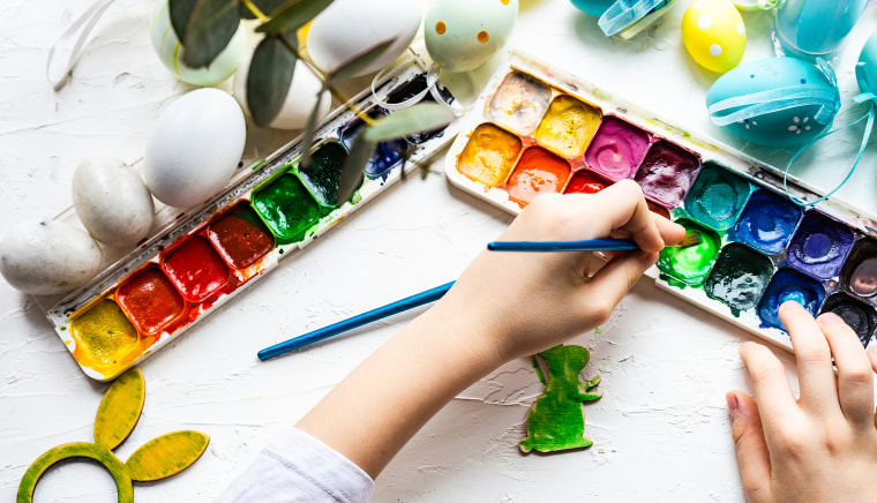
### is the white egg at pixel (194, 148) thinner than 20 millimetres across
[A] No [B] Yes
A

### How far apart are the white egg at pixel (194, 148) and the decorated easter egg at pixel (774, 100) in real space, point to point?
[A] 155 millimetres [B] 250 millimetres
B

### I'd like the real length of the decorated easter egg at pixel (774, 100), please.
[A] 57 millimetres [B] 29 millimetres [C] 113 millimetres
A

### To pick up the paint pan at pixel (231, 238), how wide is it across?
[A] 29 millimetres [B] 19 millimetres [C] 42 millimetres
C

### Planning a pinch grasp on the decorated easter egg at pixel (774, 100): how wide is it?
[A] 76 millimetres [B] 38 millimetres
B

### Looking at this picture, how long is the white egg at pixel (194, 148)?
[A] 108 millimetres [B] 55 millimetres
B

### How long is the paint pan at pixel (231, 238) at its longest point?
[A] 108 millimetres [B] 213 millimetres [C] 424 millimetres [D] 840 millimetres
B

